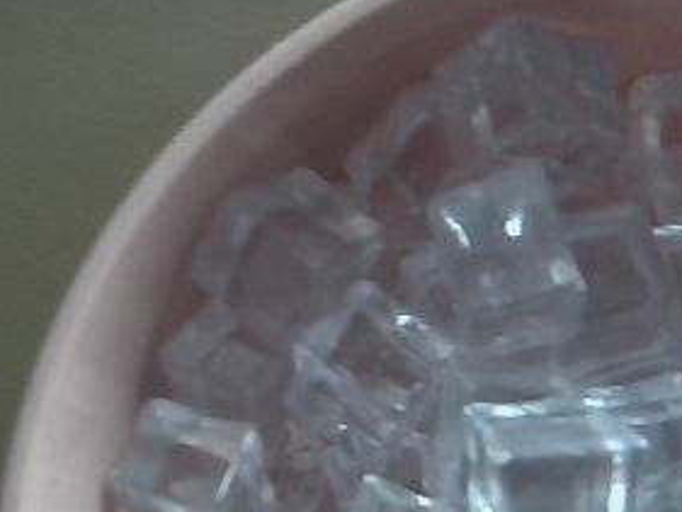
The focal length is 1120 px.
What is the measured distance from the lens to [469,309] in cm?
19.2

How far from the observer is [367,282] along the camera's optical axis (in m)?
0.197

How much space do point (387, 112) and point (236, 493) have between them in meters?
0.073

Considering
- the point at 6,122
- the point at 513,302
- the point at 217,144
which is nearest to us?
the point at 217,144

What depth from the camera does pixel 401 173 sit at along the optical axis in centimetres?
20.0

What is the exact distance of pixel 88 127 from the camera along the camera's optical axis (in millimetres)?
252

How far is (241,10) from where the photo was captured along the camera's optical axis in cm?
25.2

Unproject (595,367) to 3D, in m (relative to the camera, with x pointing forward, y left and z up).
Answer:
(0.202, -0.045, -0.020)

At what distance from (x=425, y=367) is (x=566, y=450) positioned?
0.103 ft

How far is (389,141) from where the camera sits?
201mm

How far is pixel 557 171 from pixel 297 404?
0.200 feet

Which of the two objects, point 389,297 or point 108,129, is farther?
point 108,129

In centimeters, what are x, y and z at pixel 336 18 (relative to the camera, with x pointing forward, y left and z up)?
(15.3, 0.1, 3.2)

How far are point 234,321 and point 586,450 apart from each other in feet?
0.207

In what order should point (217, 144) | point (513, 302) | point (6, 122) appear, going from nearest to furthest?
point (217, 144) < point (513, 302) < point (6, 122)

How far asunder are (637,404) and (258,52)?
114 millimetres

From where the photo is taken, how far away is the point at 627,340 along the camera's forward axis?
0.666ft

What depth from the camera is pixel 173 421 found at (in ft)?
0.652

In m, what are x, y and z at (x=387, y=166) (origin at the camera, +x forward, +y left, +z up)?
(0.201, -0.008, 0.016)

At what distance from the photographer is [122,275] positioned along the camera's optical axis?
16.0cm

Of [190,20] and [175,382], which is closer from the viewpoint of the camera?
[175,382]

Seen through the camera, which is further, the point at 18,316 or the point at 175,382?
the point at 18,316

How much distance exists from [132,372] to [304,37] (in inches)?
2.73
